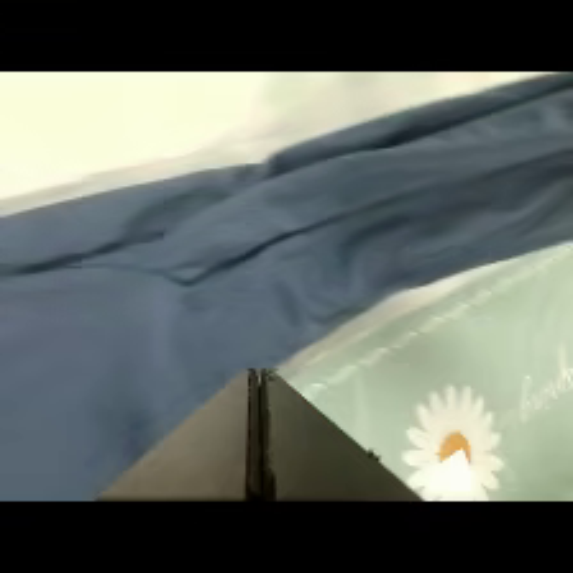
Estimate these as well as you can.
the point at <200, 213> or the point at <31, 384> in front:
the point at <31, 384>
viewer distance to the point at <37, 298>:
35.2 cm
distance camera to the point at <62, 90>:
37.1 cm
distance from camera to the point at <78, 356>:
36.1 cm
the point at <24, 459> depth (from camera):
34.0 cm
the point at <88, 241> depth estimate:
37.1 cm
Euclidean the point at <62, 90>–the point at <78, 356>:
16.1 cm
